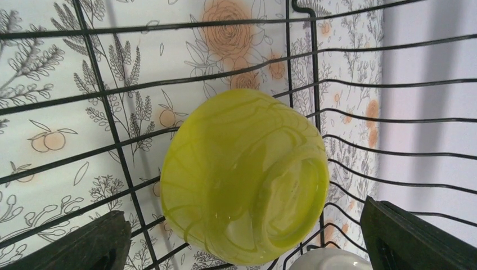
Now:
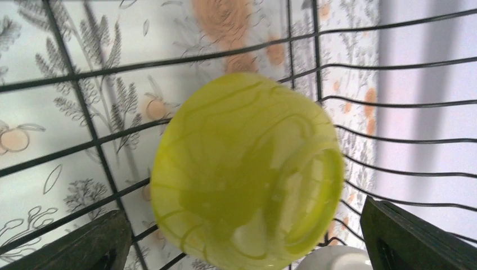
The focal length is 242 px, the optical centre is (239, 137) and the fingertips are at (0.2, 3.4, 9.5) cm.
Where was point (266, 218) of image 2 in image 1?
[253, 214]
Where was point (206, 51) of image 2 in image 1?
[212, 68]
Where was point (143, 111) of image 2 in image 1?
[156, 119]
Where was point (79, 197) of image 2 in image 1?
[100, 189]
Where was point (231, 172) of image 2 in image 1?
[226, 174]
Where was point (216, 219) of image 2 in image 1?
[212, 213]
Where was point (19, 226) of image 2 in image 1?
[54, 211]
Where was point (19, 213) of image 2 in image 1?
[54, 200]
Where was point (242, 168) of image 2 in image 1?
[235, 170]
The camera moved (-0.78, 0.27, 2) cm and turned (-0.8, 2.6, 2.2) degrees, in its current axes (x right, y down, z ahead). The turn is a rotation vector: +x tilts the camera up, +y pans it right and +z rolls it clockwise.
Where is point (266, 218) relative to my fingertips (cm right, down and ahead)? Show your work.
In image 1: (253, 214)
Lens distortion: small
Corrected for the turn = (253, 214) rotated by (0.8, -2.6, -2.2) degrees = (245, 210)
Parallax in x = 245 - 266 = -21 px
Pixels from centre = 245 - 239 = 6 px
Depth = (focal length · move right - pixels from centre · move ahead) / parallax = (242 · (-0.78) - 6 · 2) / (-21) = (-188.76 - 12) / (-21) = -200.76 / (-21) = 9.6 cm
Right of the camera = (x - centre x) · depth / focal length = (266 - 239) · 9.6 / 242 = 1.1 cm
Down from the camera = (y - centre y) · depth / focal length = (218 - 137) · 9.6 / 242 = 3.2 cm
From the fingertips = (right, down, depth) - fingertips = (1.1, 3.2, 9.6) - (0.2, 3.4, 9.5) = (0.9, -0.2, 0.1) cm
Would closing now pinch that exact spot? yes
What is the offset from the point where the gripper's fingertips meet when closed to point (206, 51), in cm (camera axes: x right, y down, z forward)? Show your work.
In image 1: (212, 68)
Lens distortion: small
Corrected for the turn = (212, 68) rotated by (0.8, -2.6, -2.2) degrees = (198, 65)
Parallax in y = 65 - 51 = 14 px
Pixels from centre = 65 - 137 = -72 px
Depth = (focal length · move down - pixels from centre · move ahead) / parallax = (242 · 0.27 - (-72) · 2) / 14 = (65.34 - (-144)) / 14 = 209.34 / 14 = 15.0 cm
Right of the camera = (x - centre x) · depth / focal length = (206 - 239) · 15.0 / 242 = -2.0 cm
Down from the camera = (y - centre y) · depth / focal length = (51 - 137) · 15.0 / 242 = -5.3 cm
From the fingertips = (right, down, depth) - fingertips = (-2.0, -5.3, 15.0) - (0.2, 3.4, 9.5) = (-2.2, -8.7, 5.5) cm
Would closing now pinch that exact spot? no
